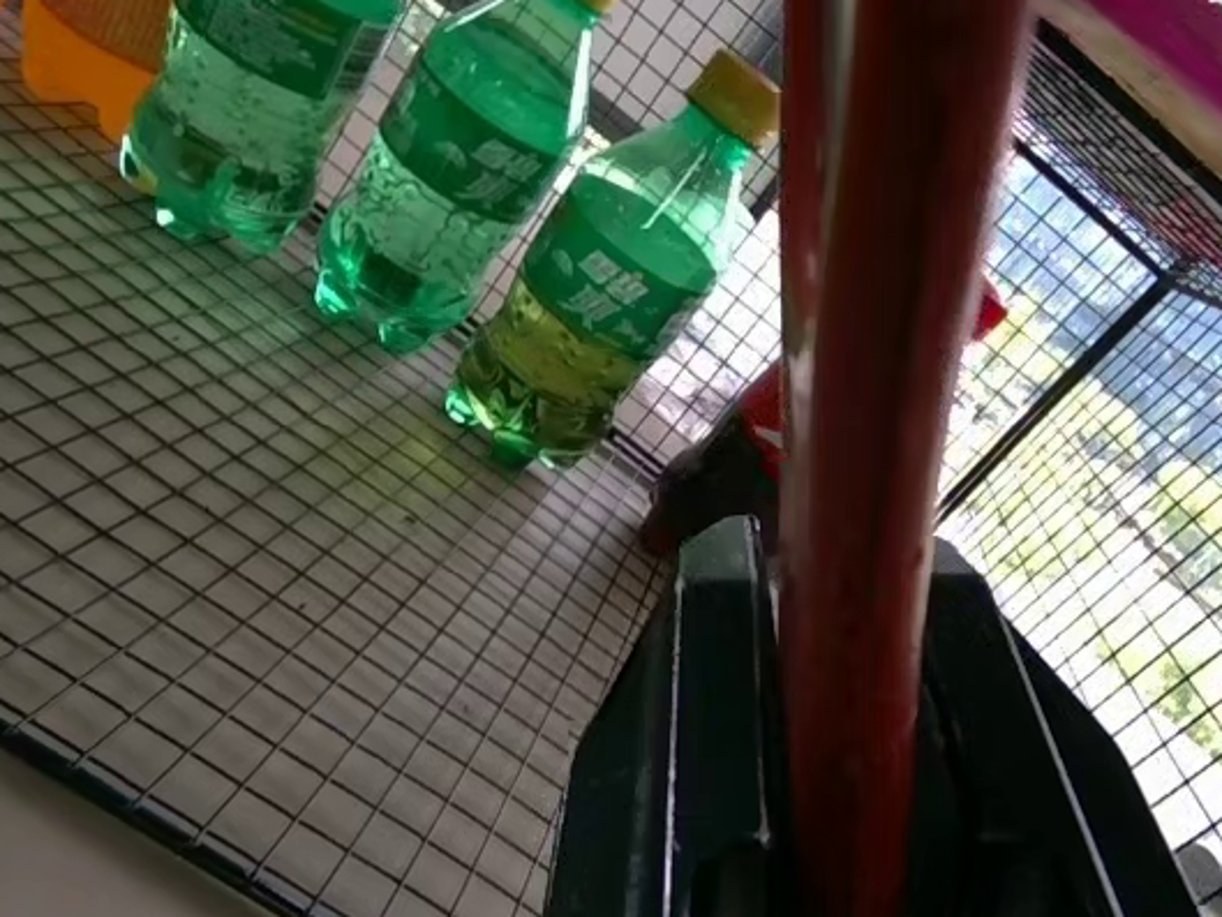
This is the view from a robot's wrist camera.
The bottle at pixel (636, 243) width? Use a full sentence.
The width across the bottle at pixel (636, 243) works out to 60mm.
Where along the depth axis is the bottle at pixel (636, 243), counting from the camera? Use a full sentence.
The camera sees the bottle at pixel (636, 243) at a depth of 303mm.
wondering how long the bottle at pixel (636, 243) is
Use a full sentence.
The maximum extent of the bottle at pixel (636, 243) is roughly 160mm.
